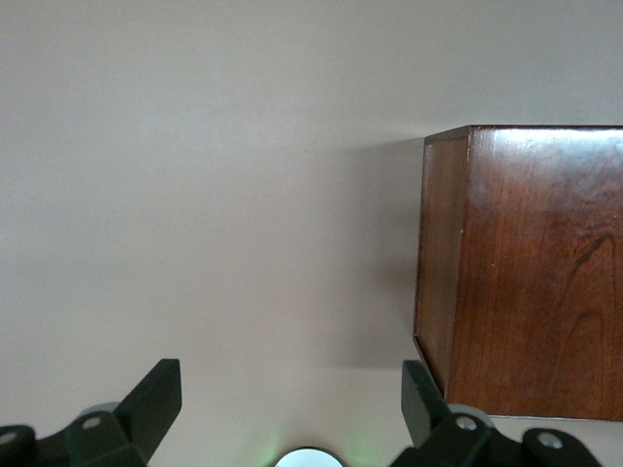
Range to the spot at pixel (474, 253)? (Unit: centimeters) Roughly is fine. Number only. 42
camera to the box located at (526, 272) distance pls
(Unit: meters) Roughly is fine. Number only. 0.42
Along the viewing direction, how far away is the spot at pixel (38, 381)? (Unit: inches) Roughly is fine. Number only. 29
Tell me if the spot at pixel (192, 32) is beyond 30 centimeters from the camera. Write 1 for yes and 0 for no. 1
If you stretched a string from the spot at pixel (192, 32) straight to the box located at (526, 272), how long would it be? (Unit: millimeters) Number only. 587
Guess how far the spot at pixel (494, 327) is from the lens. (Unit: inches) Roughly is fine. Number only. 17
